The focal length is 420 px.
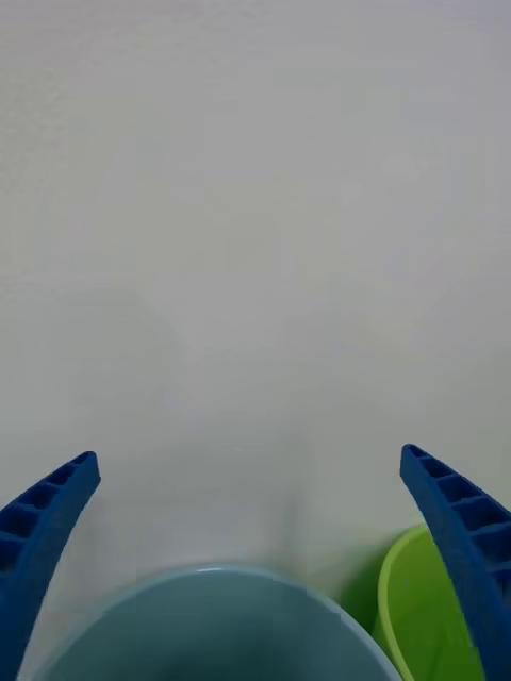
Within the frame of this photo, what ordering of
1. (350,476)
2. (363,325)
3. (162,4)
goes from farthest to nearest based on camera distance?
(350,476)
(363,325)
(162,4)

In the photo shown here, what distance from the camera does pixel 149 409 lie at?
20.0 centimetres

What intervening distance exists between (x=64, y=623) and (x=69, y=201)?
0.219m

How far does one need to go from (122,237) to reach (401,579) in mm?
260

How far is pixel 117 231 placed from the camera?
0.171 meters

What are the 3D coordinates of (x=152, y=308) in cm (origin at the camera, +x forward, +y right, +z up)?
(18.5, -4.5, 1.5)

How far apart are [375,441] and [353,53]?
193 mm

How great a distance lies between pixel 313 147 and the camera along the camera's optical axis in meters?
0.181

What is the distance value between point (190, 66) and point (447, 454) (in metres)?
0.251

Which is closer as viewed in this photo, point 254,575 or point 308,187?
point 308,187

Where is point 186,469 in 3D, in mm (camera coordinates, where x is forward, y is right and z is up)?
(216, -35, -66)

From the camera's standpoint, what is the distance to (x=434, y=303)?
0.222 meters

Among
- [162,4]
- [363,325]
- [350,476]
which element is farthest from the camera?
[350,476]

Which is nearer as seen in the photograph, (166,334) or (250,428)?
(166,334)

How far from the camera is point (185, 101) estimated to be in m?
0.163

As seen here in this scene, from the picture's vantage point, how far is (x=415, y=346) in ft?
0.747

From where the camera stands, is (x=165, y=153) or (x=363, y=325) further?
(x=363, y=325)

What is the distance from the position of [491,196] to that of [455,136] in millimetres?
37

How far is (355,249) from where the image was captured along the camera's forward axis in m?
0.200

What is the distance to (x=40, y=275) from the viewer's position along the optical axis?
169mm

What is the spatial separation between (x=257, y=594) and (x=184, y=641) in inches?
1.92

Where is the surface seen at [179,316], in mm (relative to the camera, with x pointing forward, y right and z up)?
(189, -34, 12)

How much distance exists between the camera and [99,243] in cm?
17.1
